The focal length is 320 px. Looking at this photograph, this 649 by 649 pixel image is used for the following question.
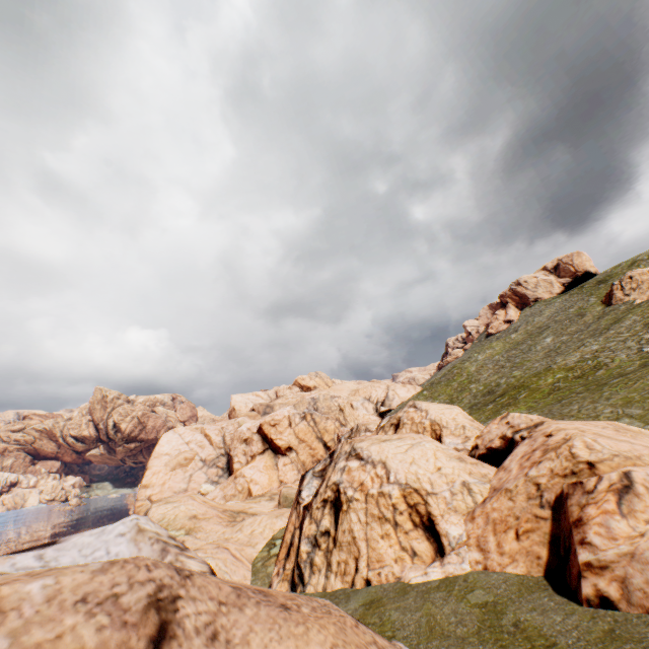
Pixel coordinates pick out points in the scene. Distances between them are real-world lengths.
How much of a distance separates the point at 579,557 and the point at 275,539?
18.7 m

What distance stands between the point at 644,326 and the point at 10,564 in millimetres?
64347

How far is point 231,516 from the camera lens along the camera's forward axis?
32.3 m

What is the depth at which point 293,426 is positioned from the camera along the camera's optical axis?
226ft

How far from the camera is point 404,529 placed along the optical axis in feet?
46.9

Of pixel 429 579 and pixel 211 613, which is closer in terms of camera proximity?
pixel 211 613

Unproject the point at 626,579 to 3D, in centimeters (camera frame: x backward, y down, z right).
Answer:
(-743, 584, 691)

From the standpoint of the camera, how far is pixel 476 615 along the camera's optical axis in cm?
913

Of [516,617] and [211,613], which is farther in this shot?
[516,617]

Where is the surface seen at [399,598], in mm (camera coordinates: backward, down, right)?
(-11406, 9642, 2620)

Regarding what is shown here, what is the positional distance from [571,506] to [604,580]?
6.86 ft

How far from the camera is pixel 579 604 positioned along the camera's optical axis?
26.3ft

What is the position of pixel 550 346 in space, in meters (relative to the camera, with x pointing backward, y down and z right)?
(-65.00, 4.37, 45.20)

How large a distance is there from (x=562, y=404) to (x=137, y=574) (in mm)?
35157

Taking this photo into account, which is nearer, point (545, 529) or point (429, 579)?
point (545, 529)

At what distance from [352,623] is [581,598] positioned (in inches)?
229

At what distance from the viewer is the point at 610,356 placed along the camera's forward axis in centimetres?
4131

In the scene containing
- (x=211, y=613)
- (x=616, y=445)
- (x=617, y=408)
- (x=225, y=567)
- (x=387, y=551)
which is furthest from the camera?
(x=617, y=408)

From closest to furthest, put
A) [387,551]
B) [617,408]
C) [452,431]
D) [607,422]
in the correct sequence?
[387,551] → [607,422] → [617,408] → [452,431]

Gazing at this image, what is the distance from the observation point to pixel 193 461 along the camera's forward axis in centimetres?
7306

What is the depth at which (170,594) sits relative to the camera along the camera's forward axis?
5773 mm

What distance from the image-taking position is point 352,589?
13898mm

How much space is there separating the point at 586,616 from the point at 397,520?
7797mm
